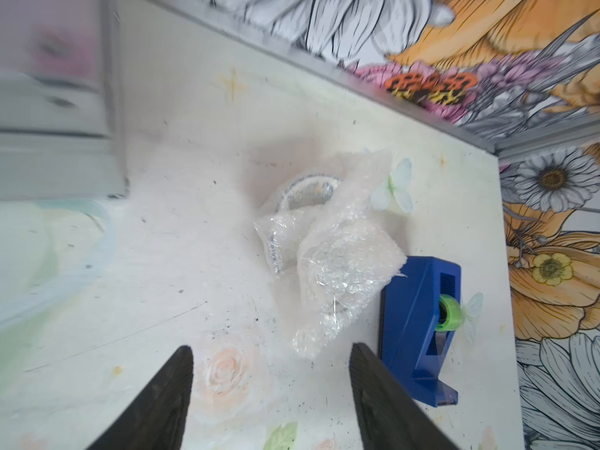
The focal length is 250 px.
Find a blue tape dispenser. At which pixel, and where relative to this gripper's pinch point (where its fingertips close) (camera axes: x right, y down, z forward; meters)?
(418, 323), offset (0.138, 0.052, 0.197)

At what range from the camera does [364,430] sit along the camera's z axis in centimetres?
9.1

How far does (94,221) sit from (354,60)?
0.36 meters

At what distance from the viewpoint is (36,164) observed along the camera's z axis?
11.5cm

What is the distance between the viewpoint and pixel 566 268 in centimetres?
53.0

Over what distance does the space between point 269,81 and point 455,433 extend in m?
0.54

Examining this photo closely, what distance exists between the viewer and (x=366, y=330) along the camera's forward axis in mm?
323

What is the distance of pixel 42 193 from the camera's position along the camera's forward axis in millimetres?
154

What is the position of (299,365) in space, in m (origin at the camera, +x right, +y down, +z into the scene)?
(-0.002, 0.136, 0.266)

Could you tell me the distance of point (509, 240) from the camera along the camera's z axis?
1.968ft

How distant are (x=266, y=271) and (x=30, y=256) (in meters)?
0.18

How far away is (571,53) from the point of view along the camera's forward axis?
36.3 cm

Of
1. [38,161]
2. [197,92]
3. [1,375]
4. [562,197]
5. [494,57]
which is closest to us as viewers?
[38,161]

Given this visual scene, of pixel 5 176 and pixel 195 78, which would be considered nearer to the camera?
pixel 5 176

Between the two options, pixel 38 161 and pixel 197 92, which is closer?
pixel 38 161

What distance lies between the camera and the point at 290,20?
0.964ft

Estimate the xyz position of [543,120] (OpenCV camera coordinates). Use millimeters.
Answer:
(446, -182, 509)

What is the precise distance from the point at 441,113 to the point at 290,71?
322 millimetres
